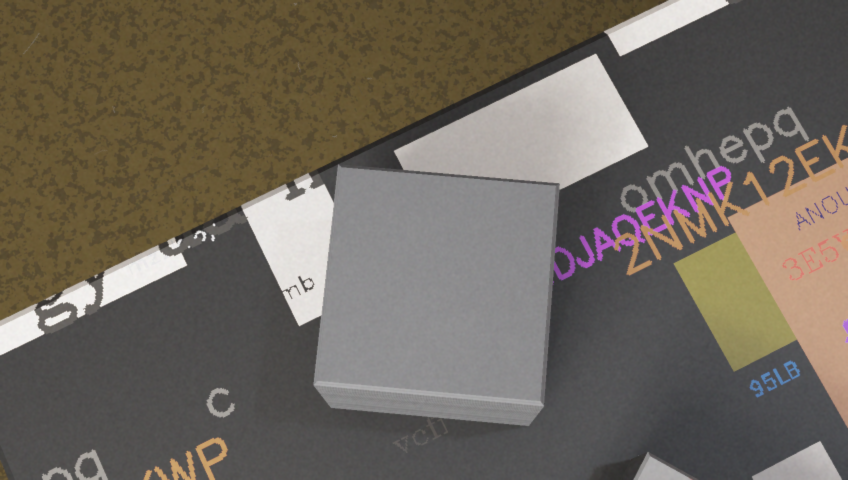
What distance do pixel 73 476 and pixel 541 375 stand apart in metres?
0.125

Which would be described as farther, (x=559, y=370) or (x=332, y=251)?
(x=559, y=370)

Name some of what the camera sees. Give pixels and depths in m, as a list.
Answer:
- cube (438,295): 0.283 m

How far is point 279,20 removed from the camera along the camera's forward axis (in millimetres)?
1112

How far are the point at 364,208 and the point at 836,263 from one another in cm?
12.9

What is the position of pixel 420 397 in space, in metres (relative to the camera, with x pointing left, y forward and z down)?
(0.001, 0.284, 0.034)

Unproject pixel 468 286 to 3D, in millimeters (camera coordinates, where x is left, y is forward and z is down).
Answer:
(-10, 283, 10)

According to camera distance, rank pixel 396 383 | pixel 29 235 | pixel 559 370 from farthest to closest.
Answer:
pixel 29 235 > pixel 559 370 > pixel 396 383

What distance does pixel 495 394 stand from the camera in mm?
278

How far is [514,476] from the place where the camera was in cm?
32.3

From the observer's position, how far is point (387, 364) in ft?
0.917

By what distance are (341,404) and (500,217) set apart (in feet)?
0.213

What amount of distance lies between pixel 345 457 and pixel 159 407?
0.160 feet

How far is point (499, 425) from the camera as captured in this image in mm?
326

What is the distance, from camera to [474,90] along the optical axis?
109.6cm

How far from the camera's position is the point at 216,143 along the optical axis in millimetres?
1088

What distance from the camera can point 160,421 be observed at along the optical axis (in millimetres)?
327

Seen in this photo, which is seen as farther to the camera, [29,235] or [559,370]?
[29,235]
